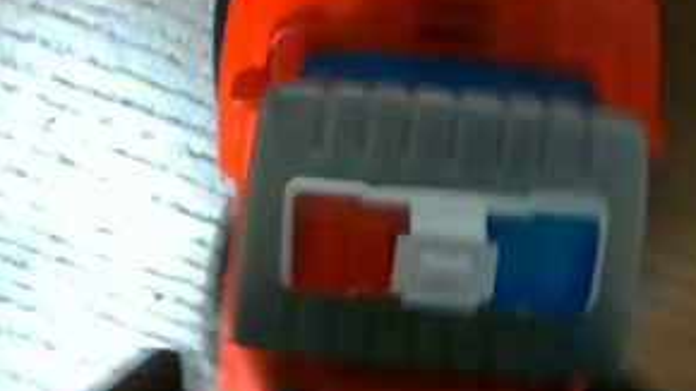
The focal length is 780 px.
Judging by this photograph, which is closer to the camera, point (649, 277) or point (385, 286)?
point (385, 286)

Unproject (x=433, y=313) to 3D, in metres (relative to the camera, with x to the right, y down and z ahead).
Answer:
(0.009, 0.012, 0.082)

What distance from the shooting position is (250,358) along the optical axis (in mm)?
85

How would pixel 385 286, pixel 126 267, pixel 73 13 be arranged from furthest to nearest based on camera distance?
pixel 126 267 > pixel 73 13 > pixel 385 286

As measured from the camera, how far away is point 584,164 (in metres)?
0.079

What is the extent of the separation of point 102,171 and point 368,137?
8.6 centimetres

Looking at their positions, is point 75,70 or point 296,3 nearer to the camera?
point 296,3

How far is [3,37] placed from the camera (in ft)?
0.461

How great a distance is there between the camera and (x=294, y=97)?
0.080 meters

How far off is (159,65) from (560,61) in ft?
0.260

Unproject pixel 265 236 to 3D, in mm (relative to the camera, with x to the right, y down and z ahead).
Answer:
(-9, 4, 82)

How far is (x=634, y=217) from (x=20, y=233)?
122 millimetres

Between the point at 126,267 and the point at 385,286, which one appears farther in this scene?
the point at 126,267

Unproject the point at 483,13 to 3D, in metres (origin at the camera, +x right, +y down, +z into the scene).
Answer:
(0.016, -0.021, 0.087)

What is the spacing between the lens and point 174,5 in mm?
136

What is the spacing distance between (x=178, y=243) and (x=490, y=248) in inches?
3.51

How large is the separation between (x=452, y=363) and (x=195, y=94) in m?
0.080

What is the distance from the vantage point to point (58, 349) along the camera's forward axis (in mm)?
168

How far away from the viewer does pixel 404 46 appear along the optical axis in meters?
0.088

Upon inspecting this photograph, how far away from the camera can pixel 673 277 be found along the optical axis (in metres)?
0.152

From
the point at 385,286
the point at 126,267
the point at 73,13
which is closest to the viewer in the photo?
the point at 385,286

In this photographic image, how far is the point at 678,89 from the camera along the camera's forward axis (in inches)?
5.33
